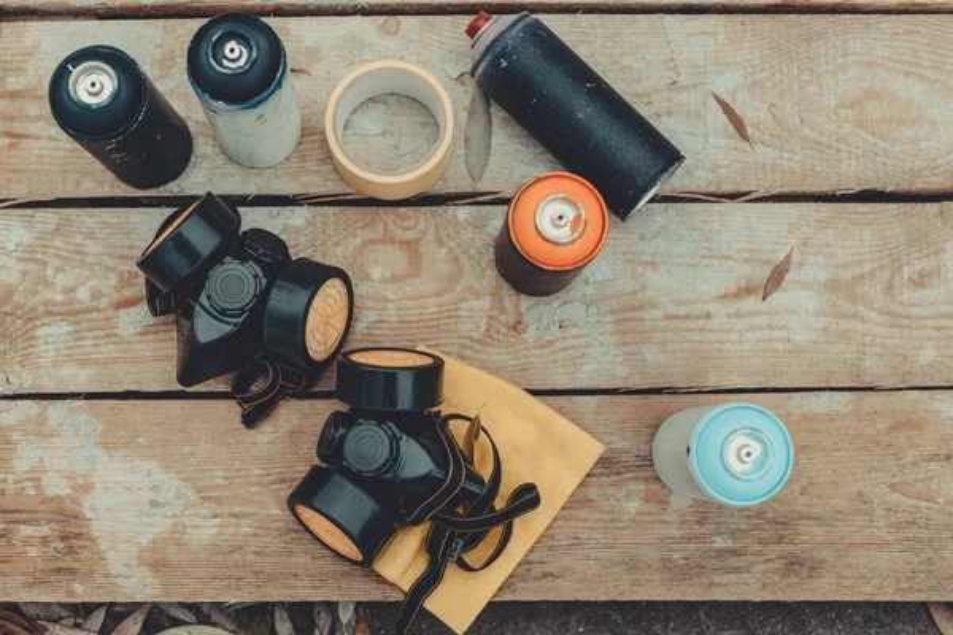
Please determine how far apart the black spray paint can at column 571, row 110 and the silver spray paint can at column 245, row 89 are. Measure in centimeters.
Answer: Just about 23.2 centimeters.
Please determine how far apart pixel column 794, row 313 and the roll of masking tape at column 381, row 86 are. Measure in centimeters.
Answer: Just about 35.4 centimeters.
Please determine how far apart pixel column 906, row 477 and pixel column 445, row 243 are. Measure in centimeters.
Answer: Just about 38.7 centimeters.
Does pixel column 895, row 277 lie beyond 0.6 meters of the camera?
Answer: Yes
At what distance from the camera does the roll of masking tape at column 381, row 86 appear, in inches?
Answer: The depth is 34.4 inches.
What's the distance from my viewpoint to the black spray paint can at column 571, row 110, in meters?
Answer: Somewhere near 0.843 meters.
